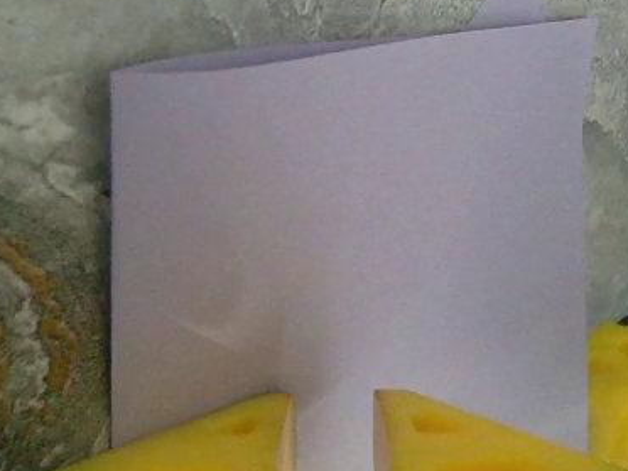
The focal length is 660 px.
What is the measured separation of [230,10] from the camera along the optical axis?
6.5 cm

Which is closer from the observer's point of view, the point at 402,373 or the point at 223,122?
the point at 223,122

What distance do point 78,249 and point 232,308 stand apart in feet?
0.07

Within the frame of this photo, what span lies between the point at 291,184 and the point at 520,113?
0.05m

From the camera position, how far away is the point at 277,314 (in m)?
0.09

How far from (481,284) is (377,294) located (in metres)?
0.03

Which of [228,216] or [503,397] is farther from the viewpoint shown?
[503,397]

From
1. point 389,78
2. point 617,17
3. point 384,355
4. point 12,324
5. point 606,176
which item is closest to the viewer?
point 12,324

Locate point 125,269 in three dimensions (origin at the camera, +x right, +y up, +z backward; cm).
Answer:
(-1.9, -0.3, -6.7)

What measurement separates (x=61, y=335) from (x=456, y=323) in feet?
0.24

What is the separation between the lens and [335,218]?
88 millimetres

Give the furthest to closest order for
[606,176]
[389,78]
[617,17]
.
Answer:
1. [606,176]
2. [617,17]
3. [389,78]

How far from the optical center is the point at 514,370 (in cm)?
14.0

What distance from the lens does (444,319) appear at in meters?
0.12

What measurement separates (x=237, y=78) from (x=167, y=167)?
1.2cm

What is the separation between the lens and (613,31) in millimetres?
131

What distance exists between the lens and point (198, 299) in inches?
2.98

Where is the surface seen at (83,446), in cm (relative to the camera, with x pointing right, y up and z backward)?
(-2.5, -2.2, -7.3)

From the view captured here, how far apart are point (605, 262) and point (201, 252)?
136mm

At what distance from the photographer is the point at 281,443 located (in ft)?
0.25

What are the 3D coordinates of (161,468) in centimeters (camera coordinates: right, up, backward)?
(-1.6, -2.5, -7.3)

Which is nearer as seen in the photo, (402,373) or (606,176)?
(402,373)

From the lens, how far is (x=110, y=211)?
0.211 ft
